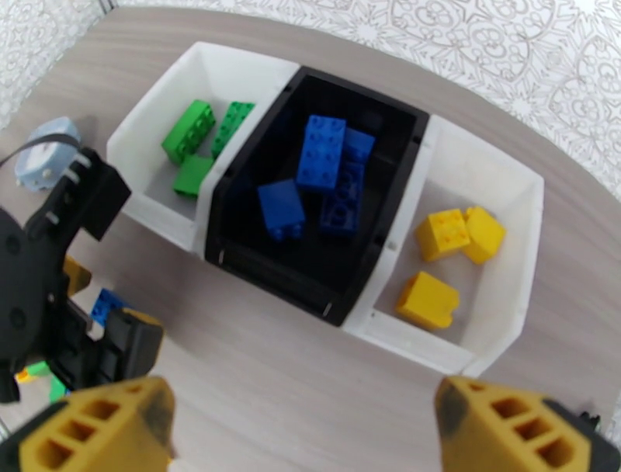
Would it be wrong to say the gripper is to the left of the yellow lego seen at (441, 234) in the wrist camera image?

no

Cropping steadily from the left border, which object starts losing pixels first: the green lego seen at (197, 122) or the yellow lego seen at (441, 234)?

the green lego

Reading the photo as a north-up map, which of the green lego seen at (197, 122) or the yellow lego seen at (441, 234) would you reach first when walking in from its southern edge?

the yellow lego

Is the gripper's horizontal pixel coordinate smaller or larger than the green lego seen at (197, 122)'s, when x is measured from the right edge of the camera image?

smaller

